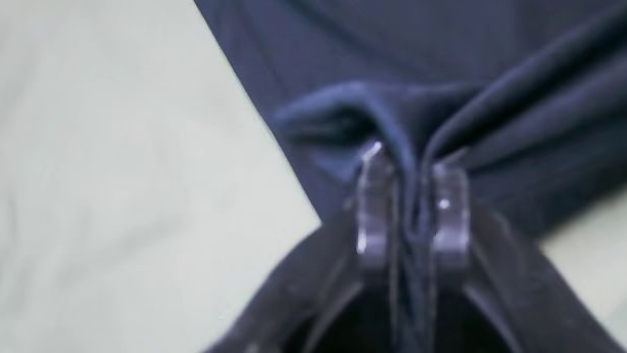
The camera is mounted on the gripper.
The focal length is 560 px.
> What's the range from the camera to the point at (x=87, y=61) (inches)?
15.4 inches.
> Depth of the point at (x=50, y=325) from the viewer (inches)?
12.1 inches.
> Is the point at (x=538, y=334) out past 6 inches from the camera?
Nope.
